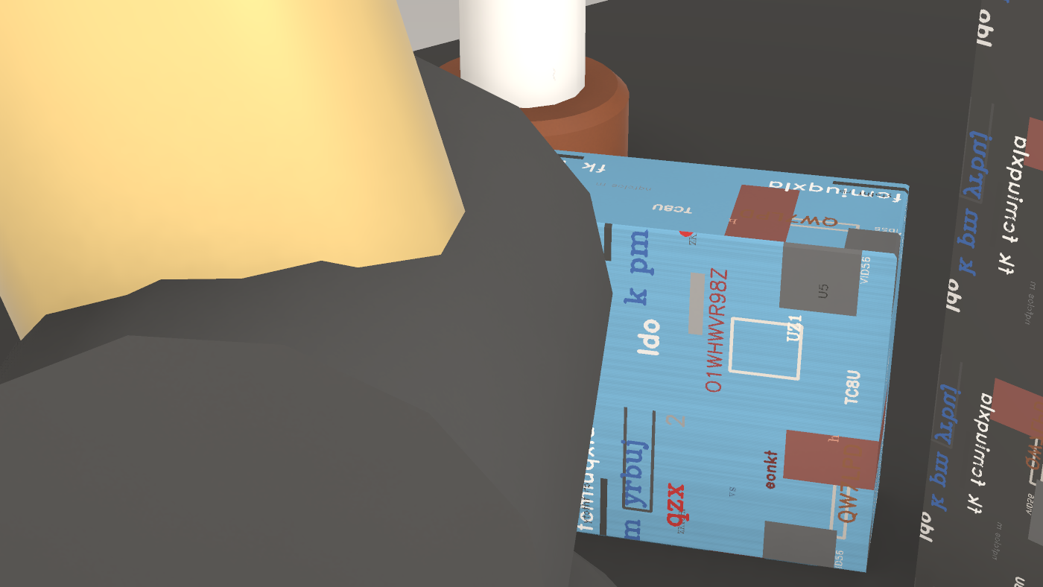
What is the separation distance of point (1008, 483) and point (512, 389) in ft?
0.529

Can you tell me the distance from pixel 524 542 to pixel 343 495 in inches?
1.15

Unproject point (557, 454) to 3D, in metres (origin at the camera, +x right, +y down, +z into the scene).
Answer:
(0.006, 0.028, 0.326)

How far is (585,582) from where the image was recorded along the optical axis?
419mm

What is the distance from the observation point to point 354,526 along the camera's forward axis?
11.80 inches

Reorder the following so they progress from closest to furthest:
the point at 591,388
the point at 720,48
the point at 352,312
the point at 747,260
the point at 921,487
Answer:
the point at 352,312 → the point at 591,388 → the point at 747,260 → the point at 921,487 → the point at 720,48

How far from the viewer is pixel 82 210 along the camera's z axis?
298mm

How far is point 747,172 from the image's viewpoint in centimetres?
47.2

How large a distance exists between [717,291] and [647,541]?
0.255ft

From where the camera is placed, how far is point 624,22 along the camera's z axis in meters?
0.814

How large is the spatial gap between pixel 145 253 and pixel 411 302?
0.142 feet

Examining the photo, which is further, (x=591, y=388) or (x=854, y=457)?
(x=854, y=457)

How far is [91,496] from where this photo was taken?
0.303 m

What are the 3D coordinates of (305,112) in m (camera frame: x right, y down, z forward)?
(-0.034, -0.029, 0.300)

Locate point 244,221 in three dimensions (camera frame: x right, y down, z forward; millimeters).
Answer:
(-44, -11, 300)

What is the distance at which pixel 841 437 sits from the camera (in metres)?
0.460

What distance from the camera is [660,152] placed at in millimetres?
699

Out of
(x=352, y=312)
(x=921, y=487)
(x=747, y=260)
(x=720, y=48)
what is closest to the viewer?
(x=352, y=312)

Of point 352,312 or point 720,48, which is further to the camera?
point 720,48

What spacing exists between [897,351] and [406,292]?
0.960 ft

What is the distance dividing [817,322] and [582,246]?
0.090 m

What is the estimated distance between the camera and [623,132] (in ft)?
2.173

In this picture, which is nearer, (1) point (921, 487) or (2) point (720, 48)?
(1) point (921, 487)
